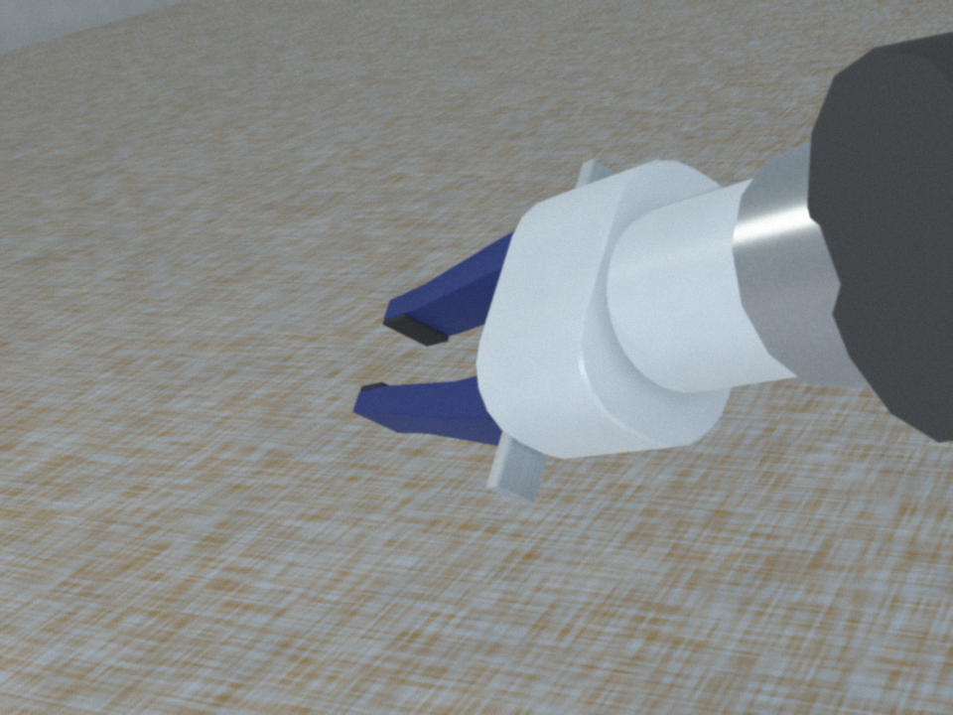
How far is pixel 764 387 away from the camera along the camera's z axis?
1.239 metres

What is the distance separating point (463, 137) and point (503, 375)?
6.431 ft

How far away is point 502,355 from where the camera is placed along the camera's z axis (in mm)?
405

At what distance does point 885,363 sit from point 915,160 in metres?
0.046

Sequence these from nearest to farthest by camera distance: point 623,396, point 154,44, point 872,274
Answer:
point 872,274, point 623,396, point 154,44

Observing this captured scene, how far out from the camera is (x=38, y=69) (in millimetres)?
3863

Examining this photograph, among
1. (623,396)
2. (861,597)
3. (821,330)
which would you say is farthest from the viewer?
(861,597)

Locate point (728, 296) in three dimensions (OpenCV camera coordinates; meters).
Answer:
(0.057, -0.014, 0.342)

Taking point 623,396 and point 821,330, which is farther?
point 623,396

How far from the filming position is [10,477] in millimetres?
1288

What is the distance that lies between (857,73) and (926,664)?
0.625 metres

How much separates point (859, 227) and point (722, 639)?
2.070ft

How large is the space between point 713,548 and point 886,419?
231 mm

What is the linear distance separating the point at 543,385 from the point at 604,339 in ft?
0.071

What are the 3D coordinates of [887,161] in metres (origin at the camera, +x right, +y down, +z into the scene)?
(0.076, -0.036, 0.279)

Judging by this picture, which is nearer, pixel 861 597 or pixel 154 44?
pixel 861 597

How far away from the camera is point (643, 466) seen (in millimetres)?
1131

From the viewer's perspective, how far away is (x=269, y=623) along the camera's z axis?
98.7cm

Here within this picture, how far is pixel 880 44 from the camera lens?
2.570m

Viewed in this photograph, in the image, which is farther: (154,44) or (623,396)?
(154,44)

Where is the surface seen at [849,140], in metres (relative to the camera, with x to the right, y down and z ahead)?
(0.072, -0.042, 0.291)

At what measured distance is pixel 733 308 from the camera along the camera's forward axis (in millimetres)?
342

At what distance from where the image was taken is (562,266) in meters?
0.396
